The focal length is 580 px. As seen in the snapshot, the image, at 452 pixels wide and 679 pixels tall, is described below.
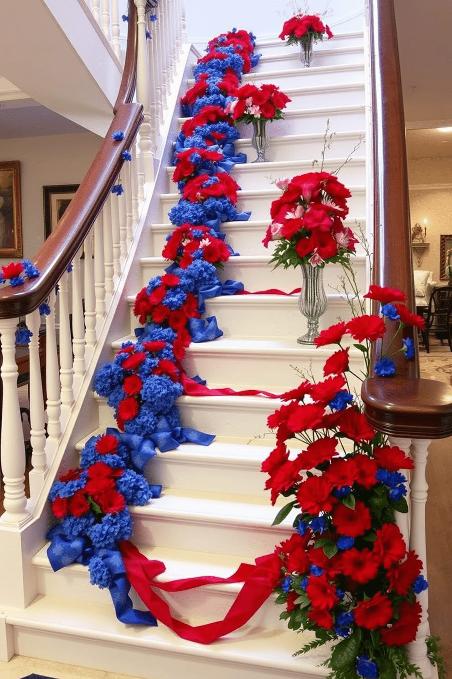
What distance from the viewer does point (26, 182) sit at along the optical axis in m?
6.71

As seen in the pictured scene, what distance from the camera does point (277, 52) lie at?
4309 millimetres

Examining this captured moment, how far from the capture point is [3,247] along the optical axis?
680cm

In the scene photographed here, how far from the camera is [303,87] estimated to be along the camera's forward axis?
3625 mm

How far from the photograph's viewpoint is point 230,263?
275 cm

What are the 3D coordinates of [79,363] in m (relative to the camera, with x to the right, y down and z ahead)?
(-0.56, 0.09, 2.21)

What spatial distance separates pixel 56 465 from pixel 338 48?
3.49m

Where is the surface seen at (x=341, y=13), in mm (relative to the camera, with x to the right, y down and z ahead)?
(1007, -2854, 5047)

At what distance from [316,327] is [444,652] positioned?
1211 millimetres

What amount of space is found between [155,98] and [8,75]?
78 centimetres

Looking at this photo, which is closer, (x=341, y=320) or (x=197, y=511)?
(x=197, y=511)

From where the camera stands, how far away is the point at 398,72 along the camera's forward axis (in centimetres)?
213

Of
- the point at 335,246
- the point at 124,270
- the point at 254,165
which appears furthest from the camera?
the point at 254,165

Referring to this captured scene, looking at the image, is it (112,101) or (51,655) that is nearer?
(51,655)

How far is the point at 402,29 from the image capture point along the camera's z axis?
3.82 metres

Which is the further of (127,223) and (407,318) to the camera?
(127,223)

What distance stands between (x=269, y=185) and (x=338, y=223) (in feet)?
3.52

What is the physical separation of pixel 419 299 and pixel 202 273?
7.14m

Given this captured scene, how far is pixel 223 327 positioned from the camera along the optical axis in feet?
8.59

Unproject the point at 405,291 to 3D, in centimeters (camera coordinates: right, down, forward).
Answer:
(46, -12, 147)

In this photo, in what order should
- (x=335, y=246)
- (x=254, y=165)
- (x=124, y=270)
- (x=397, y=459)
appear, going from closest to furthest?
(x=397, y=459), (x=335, y=246), (x=124, y=270), (x=254, y=165)

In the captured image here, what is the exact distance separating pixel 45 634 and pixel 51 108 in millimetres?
2829

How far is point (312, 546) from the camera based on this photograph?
1.43 m
